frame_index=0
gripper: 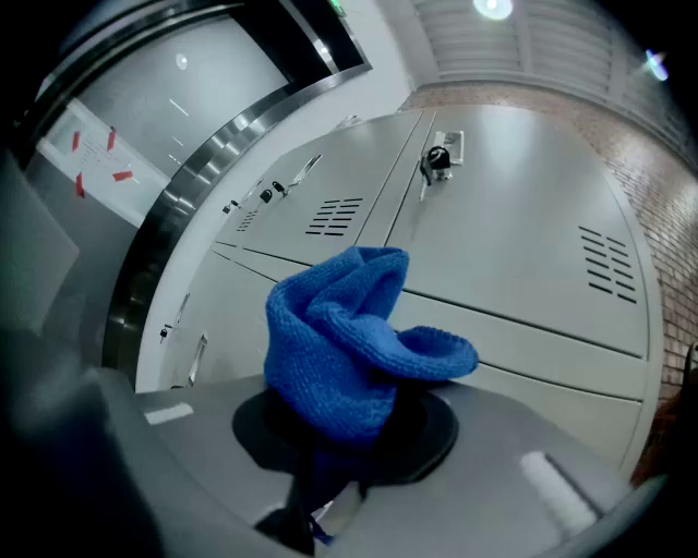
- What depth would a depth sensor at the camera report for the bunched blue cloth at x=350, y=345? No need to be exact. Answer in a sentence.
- The distance between the camera and the bunched blue cloth at x=350, y=345 comes out to 2 inches.
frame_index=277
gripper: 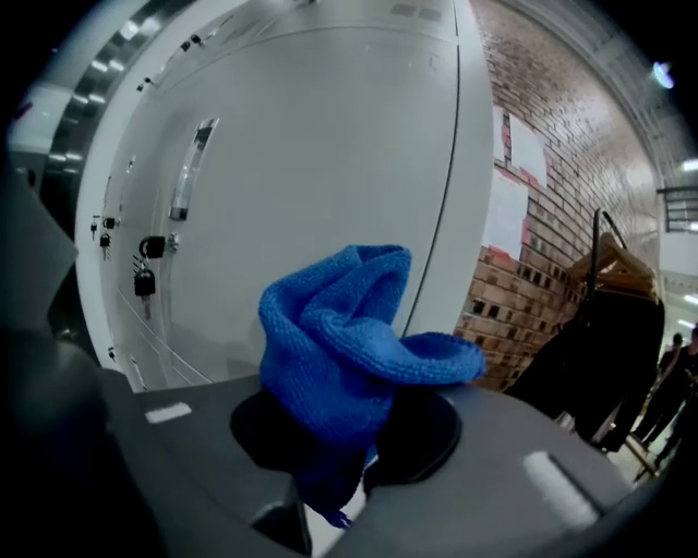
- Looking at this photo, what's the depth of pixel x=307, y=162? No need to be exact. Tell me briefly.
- Pixel x=307, y=162 appears at a camera distance of 3 inches.
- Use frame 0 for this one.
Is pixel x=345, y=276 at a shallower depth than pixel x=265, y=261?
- Yep.
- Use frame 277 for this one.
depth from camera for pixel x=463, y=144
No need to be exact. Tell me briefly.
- Looking through the camera, pixel x=463, y=144 is about 3 inches away.
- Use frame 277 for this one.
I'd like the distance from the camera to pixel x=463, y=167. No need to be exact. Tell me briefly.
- Pixel x=463, y=167 lies at roughly 3 inches from the camera.
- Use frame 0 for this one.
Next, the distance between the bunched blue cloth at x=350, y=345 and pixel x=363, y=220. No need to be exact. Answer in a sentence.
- The distance from the bunched blue cloth at x=350, y=345 to pixel x=363, y=220 is 6 inches.
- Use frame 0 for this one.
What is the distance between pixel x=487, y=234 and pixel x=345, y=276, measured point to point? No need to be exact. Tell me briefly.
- As the crow flies, pixel x=487, y=234 to pixel x=345, y=276 is 5 inches.
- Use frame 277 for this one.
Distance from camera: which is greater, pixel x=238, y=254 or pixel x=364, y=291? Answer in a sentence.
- Between pixel x=364, y=291 and pixel x=238, y=254, the one that lies farther from the camera is pixel x=238, y=254.
